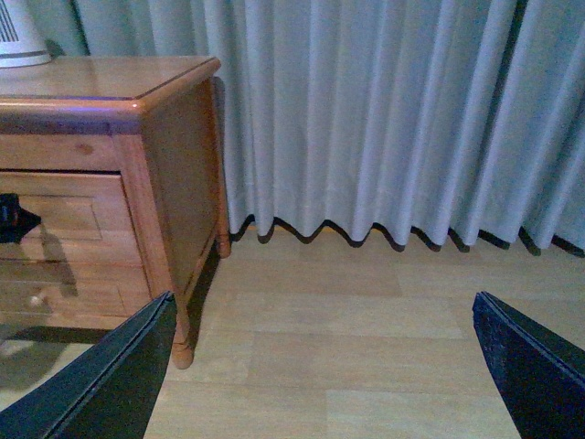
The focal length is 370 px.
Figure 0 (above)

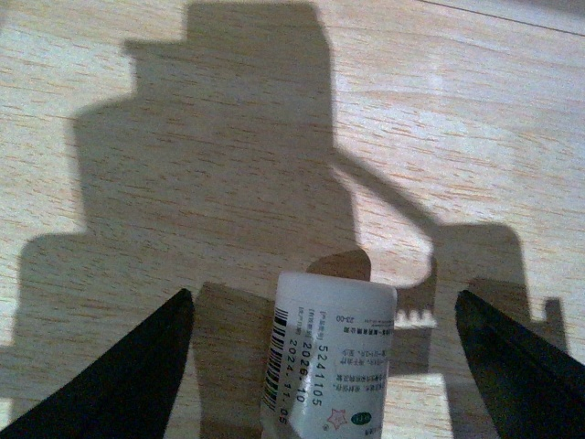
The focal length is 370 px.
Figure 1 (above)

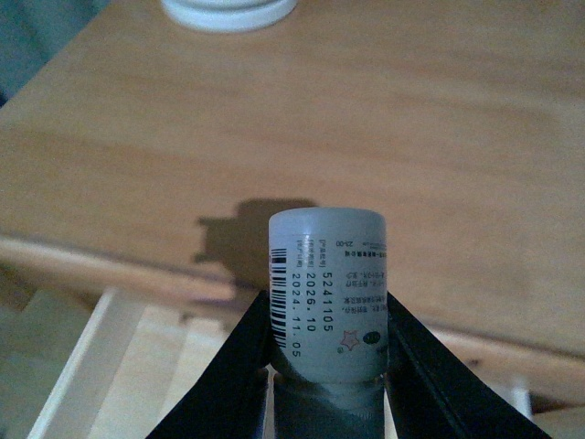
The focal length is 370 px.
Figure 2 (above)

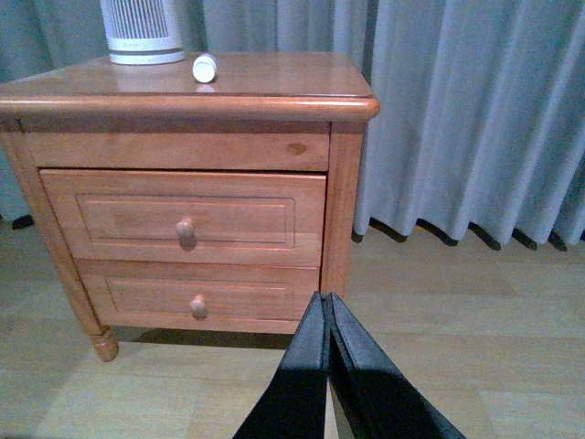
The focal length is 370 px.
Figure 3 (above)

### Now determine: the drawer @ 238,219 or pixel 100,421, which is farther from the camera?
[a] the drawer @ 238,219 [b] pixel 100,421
[b] pixel 100,421

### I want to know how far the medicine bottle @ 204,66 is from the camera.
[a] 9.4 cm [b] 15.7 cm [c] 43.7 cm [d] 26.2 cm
[c] 43.7 cm

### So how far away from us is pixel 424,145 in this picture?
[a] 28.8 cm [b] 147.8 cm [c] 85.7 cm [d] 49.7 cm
[c] 85.7 cm

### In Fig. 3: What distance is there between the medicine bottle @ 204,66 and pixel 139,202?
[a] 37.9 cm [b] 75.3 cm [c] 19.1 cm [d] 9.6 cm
[c] 19.1 cm

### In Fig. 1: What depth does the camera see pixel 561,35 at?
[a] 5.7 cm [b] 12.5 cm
[b] 12.5 cm

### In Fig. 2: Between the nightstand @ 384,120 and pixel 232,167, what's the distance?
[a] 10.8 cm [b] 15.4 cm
[a] 10.8 cm

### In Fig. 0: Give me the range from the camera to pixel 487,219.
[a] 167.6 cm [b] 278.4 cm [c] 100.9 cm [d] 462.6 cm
[c] 100.9 cm

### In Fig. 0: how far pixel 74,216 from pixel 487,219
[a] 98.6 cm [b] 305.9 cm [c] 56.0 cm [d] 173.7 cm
[a] 98.6 cm

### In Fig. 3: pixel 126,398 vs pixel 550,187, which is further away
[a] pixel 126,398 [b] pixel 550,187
[b] pixel 550,187

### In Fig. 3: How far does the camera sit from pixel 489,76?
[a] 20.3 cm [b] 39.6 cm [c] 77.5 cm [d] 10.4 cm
[c] 77.5 cm

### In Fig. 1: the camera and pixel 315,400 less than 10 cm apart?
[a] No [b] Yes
[b] Yes

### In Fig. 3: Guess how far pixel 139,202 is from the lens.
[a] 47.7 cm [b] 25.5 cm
[a] 47.7 cm

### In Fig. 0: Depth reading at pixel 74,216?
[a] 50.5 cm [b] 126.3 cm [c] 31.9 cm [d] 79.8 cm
[a] 50.5 cm

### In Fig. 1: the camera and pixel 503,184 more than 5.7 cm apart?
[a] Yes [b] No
[a] Yes

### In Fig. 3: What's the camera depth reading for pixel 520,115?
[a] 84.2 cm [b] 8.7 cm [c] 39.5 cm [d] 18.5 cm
[a] 84.2 cm

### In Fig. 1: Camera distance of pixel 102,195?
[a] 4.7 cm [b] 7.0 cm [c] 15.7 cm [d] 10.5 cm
[d] 10.5 cm

